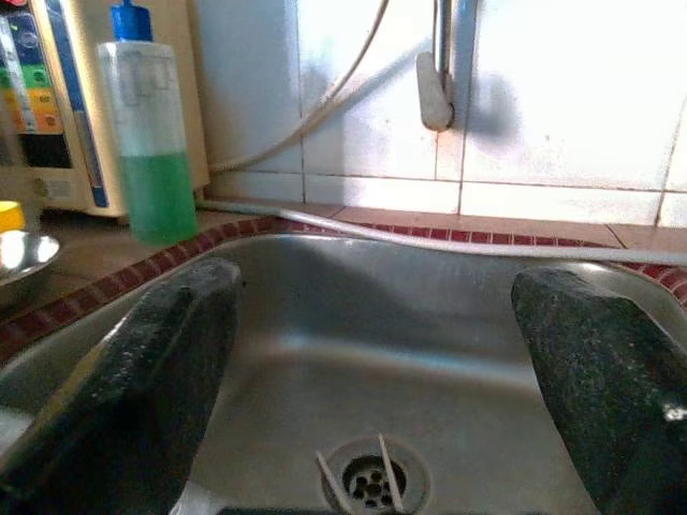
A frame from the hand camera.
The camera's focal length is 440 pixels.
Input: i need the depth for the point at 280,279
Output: 46.5 centimetres
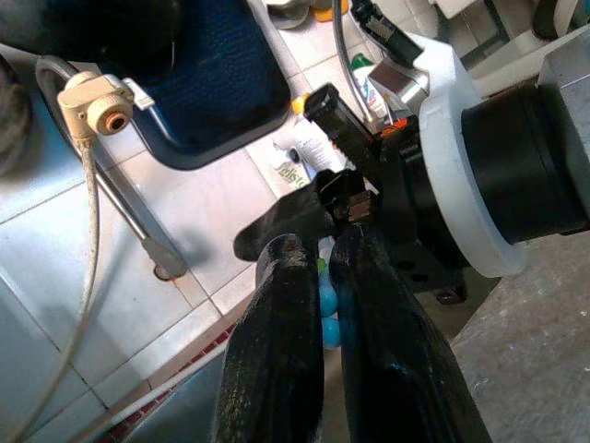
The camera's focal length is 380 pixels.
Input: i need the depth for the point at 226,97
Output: 58.0 centimetres
